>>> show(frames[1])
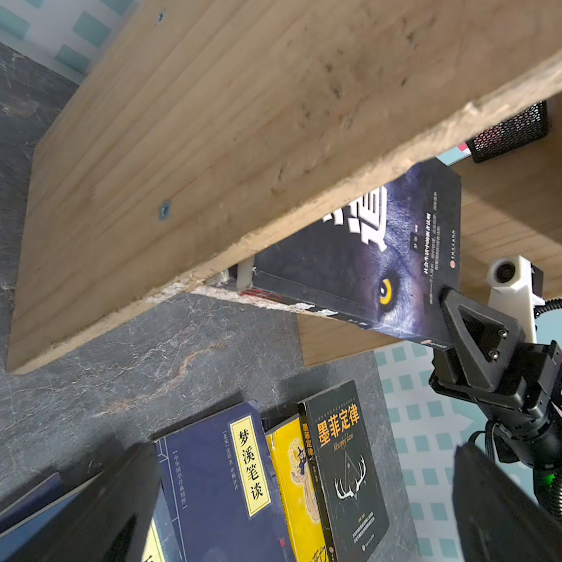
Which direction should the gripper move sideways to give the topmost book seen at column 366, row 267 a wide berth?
left
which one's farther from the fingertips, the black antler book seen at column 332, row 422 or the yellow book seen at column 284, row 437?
the black antler book
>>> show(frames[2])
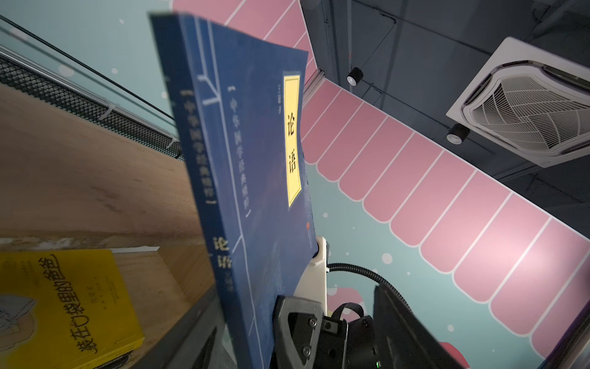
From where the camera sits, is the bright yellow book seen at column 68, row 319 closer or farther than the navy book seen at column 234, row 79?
farther
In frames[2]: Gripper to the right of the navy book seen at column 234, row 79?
yep
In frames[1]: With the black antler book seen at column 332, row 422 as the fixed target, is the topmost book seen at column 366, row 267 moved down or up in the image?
down
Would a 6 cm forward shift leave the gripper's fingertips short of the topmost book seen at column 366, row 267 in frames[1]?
yep
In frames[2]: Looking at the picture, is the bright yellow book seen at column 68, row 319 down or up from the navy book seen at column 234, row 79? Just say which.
down
